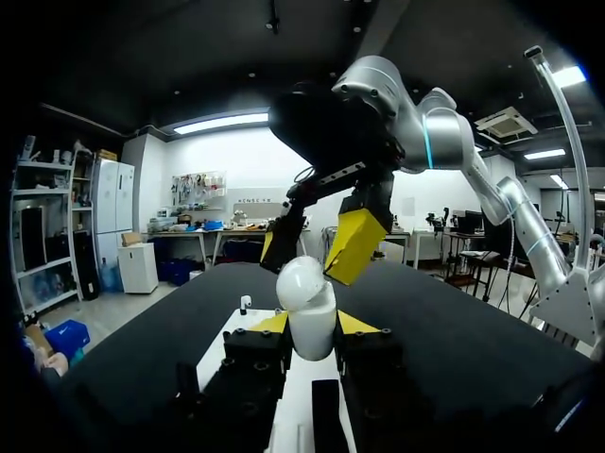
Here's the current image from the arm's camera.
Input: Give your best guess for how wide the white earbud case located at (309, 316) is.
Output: 0.027 meters.
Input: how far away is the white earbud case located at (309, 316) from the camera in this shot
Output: 0.095 meters.
